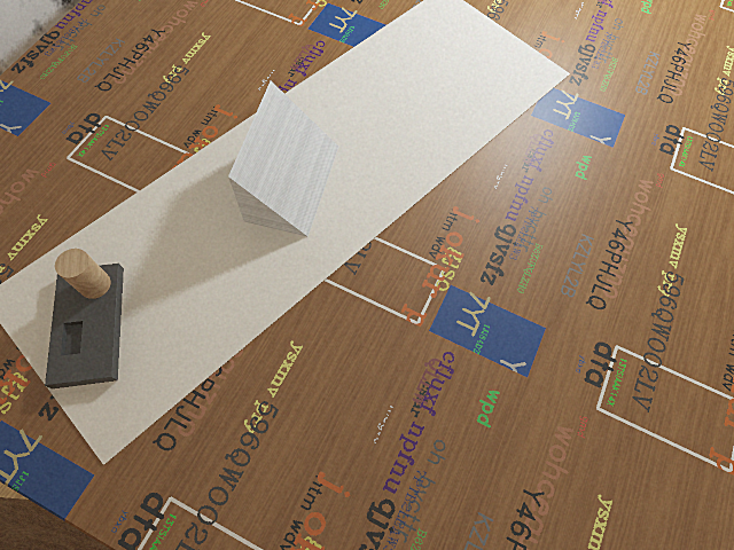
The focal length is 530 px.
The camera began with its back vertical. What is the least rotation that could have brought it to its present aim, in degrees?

65

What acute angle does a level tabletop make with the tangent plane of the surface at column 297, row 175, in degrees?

49

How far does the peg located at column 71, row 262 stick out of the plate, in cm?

4.6

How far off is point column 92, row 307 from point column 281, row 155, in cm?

22.5

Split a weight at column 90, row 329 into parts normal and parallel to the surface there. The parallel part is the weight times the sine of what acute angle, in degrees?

0

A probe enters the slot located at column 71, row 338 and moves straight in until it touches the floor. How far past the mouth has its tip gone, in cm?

0.7

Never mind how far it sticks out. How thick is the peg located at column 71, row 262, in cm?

2.8

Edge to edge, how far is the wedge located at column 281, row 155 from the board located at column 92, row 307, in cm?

12.3

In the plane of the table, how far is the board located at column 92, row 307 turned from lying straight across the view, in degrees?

82

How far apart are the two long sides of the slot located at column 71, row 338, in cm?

1.7

